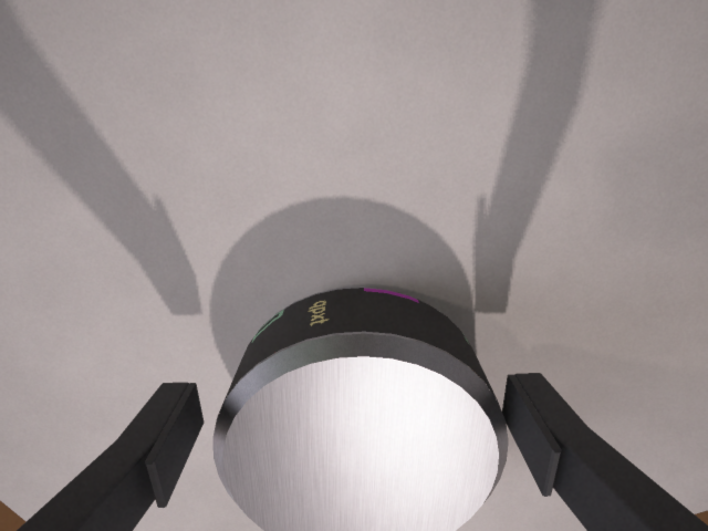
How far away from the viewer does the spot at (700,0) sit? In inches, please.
3.9

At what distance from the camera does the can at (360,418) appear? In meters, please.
0.105

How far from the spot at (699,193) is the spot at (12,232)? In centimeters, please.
20.6

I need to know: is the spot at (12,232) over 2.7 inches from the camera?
yep

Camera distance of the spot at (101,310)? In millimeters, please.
132

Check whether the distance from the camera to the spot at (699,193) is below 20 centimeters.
yep

